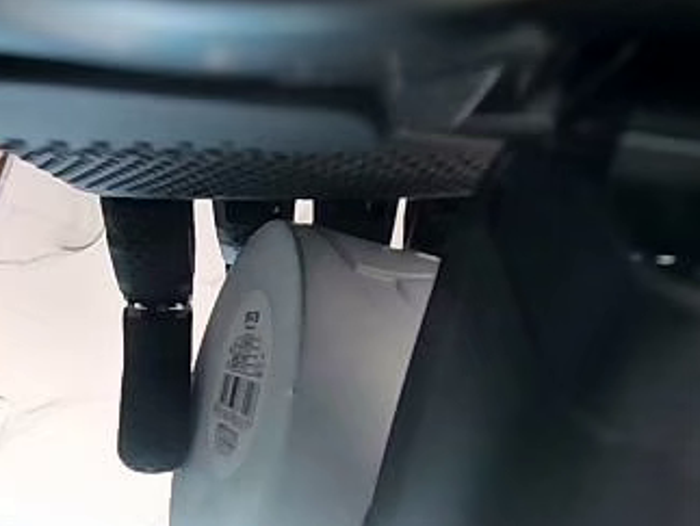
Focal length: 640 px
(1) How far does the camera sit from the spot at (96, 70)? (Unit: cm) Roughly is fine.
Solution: 5 centimetres
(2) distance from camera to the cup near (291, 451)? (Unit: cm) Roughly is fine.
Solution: 9 centimetres
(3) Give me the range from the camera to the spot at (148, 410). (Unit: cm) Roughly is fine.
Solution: 12 centimetres
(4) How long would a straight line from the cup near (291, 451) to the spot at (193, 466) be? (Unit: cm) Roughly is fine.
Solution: 4 centimetres
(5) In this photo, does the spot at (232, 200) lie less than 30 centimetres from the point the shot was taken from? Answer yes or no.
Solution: yes
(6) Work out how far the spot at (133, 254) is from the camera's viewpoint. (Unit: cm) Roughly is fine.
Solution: 12 centimetres
